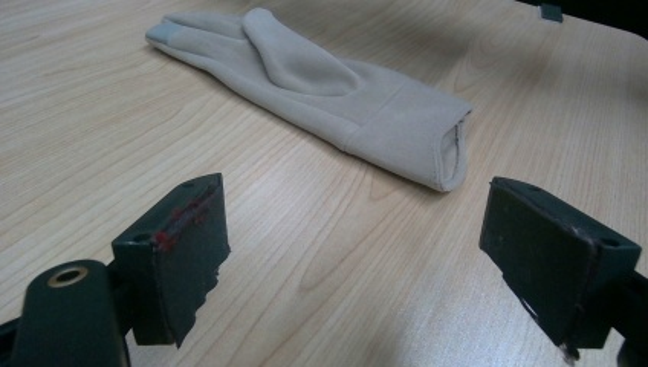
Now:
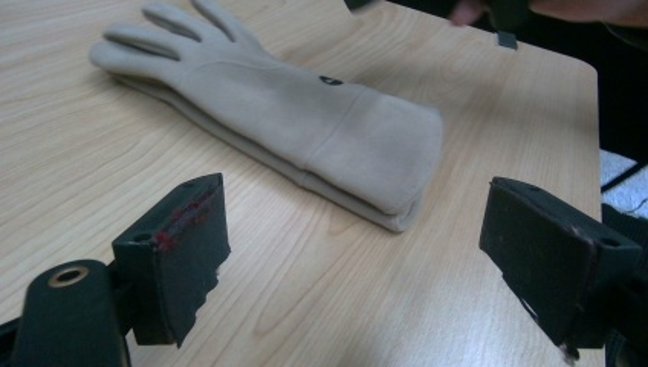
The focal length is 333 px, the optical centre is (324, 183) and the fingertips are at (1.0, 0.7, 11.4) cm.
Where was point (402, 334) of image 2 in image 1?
[446, 295]
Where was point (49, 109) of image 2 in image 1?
[98, 78]
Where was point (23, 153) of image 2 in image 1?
[76, 118]
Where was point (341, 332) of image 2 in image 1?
[384, 291]
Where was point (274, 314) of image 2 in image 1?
[318, 271]
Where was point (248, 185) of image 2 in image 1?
[290, 150]
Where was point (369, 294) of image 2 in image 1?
[411, 257]
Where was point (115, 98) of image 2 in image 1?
[158, 68]
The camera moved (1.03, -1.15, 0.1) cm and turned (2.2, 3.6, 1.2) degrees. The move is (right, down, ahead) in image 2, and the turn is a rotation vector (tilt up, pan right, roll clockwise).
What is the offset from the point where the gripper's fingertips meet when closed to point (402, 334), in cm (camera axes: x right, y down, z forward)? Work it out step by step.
Match in image 1: (446, 295)
Lens distortion: small
With the camera's turn undone = (446, 295) rotated by (-2.2, -3.6, -1.2) degrees = (427, 305)
Parallax in y = 305 - 334 = -29 px
Pixels from centre = 305 - 183 = 122 px
Depth = (focal length × move down - pixels from centre × move ahead) / parallax = (333 × (-1.15) - 122 × 0.1) / (-29) = (-382.95 - 12.2) / (-29) = -395.15 / (-29) = 13.6 cm
Right of the camera = (x - centre x) × depth / focal length = (402 - 324) × 13.6 / 333 = 3.2 cm
Down from the camera = (y - centre y) × depth / focal length = (334 - 183) × 13.6 / 333 = 6.2 cm
Offset = (right, down, depth) - fingertips = (3.2, 6.2, 13.6) - (1.0, 0.7, 11.4) = (2.2, 5.5, 2.2) cm
Would the fingertips close on that exact spot? no
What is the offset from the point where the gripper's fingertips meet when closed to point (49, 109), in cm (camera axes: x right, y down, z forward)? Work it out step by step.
Match in image 1: (98, 78)
Lens distortion: small
With the camera's turn undone = (98, 78) rotated by (-2.2, -3.6, -1.2) degrees = (67, 92)
Parallax in x = 67 - 49 = 18 px
Pixels from centre = 67 - 324 = -257 px
Depth = (focal length × move right - pixels from centre × move ahead) / parallax = (333 × 1.03 - (-257) × 0.1) / 18 = (342.99 - (-25.7)) / 18 = 368.69 / 18 = 20.5 cm
Right of the camera ≈ -17.1 cm
Down from the camera ≈ -4.7 cm
Offset = (right, down, depth) - fingertips = (-17.1, -4.7, 20.5) - (1.0, 0.7, 11.4) = (-18.1, -5.4, 9.1) cm
Would the fingertips close on that exact spot? no
